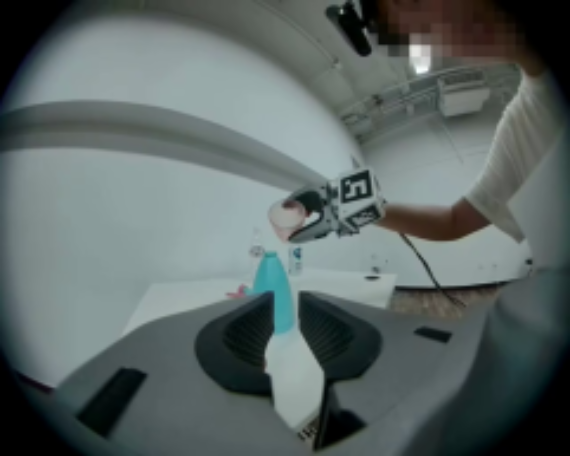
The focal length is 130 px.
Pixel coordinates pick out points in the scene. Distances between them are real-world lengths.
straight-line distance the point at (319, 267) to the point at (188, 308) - 1.038m
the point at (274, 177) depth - 0.901m
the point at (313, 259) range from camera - 1.088m
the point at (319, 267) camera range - 1.132m
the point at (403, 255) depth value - 1.787m
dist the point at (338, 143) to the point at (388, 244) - 1.829m
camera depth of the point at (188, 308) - 0.252m
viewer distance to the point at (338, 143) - 1.509m
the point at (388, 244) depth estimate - 1.991m
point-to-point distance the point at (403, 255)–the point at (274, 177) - 2.365m
